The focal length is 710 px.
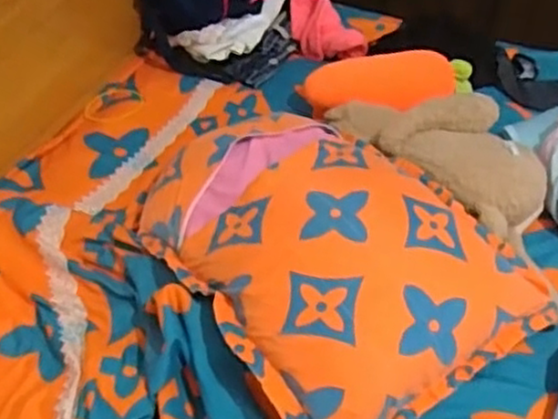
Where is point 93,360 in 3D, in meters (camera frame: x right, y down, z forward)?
(-0.270, 0.220, 1.051)

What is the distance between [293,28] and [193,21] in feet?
0.84

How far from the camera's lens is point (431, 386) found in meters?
0.95

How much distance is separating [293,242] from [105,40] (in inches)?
34.83

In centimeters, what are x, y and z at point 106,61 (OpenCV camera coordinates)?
(-40.2, -34.5, 166.8)

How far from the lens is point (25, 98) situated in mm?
1447

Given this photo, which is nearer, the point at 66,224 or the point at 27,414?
the point at 27,414

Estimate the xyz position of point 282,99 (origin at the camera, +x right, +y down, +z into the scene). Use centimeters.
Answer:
(0.8, -25.0, 160.0)

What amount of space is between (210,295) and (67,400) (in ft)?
0.82

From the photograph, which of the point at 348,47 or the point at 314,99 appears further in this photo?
the point at 348,47

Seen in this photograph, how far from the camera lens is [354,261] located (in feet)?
3.12

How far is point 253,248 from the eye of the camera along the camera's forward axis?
3.393 ft

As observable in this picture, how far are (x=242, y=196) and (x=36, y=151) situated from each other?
1.953 ft

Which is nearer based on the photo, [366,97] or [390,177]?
[390,177]

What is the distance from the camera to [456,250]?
999 mm

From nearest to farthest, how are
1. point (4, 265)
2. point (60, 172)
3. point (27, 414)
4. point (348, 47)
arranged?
point (27, 414), point (4, 265), point (60, 172), point (348, 47)

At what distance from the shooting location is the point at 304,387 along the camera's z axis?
90.9 centimetres

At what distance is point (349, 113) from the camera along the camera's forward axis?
52.91 inches

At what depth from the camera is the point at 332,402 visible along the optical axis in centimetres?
89.9

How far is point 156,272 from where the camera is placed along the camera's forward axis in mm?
1160

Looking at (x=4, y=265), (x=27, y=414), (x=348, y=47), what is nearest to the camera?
(x=27, y=414)

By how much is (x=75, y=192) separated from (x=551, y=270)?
0.90 m

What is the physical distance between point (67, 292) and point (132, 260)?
0.12 m
